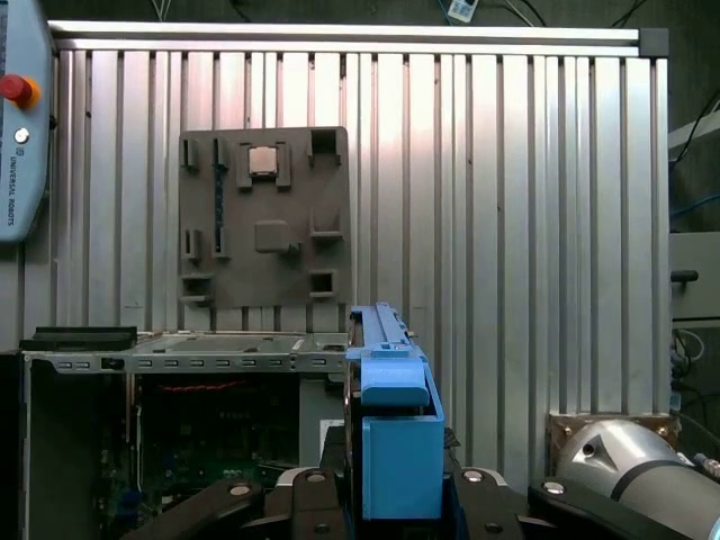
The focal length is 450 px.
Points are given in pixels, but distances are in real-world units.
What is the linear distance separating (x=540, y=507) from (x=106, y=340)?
0.396 meters

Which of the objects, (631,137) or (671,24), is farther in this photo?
(671,24)

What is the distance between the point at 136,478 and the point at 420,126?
0.515m

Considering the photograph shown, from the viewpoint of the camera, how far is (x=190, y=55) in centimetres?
55.9

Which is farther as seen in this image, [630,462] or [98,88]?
[98,88]

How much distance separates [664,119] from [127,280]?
0.713m

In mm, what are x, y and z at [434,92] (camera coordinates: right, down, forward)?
(98, -232, 566)

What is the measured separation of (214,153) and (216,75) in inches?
4.50

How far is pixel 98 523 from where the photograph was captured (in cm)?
51.7

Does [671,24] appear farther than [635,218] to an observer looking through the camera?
Yes

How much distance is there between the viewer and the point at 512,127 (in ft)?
1.855

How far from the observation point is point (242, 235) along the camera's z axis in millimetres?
547

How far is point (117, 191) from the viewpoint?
1.818 ft

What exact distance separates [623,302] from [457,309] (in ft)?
0.703

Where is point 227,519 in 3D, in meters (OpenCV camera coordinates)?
(-0.028, 0.053, 0.096)

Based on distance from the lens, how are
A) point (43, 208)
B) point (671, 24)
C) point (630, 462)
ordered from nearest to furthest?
point (630, 462), point (43, 208), point (671, 24)

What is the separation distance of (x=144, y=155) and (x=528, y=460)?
0.615 meters

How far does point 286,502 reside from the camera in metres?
0.108

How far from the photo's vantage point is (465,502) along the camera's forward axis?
3.92 inches

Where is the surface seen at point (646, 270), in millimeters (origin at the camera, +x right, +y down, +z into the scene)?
(369, -6, 564)

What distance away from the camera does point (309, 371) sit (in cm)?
38.3

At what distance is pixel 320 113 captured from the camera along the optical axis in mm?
561

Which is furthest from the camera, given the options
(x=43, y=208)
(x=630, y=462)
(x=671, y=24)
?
(x=671, y=24)
